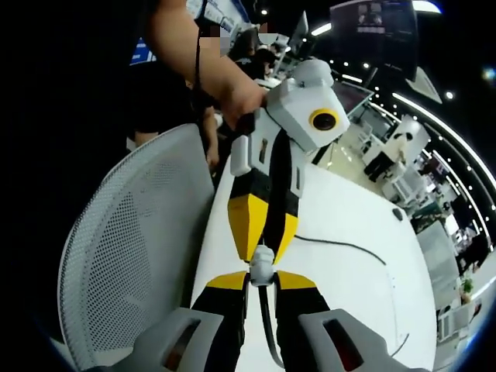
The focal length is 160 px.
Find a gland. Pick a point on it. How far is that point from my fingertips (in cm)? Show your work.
Where the fingertips would meet: at (260, 267), depth: about 12.5 cm
Gland: at (263, 267), depth: about 11.1 cm
Ahead = object depth - fingertip depth = 11.1 - 12.5 = -1.4 cm
Right of the fingertips: about 0.2 cm
Down from the fingertips: about -0.7 cm
Total distance = sqrt(ahead^2 + right^2 + down^2) = sqrt((-1.4)^2 + 0.2^2 + (-0.7)^2) = 1.6 cm
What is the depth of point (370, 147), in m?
3.379
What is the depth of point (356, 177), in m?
2.754
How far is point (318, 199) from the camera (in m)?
0.491
